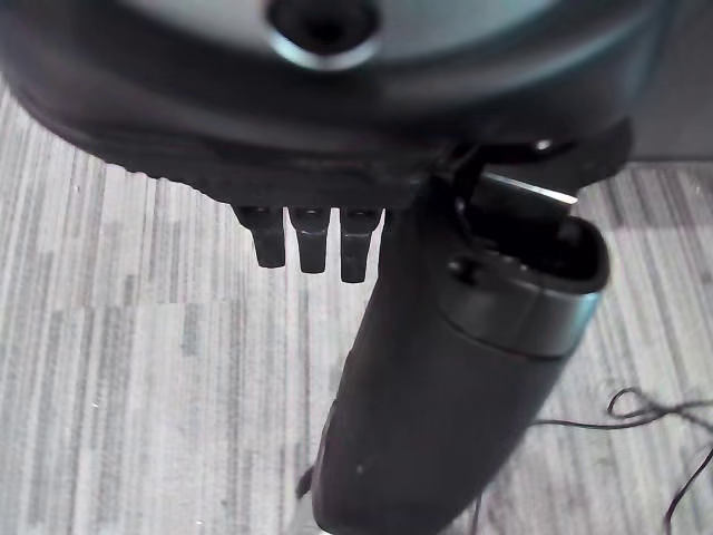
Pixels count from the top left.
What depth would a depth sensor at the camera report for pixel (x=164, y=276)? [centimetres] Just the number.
61
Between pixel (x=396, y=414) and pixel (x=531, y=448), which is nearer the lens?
pixel (x=396, y=414)
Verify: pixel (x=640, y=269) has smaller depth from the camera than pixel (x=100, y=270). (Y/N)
N.
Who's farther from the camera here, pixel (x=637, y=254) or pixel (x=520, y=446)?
pixel (x=637, y=254)
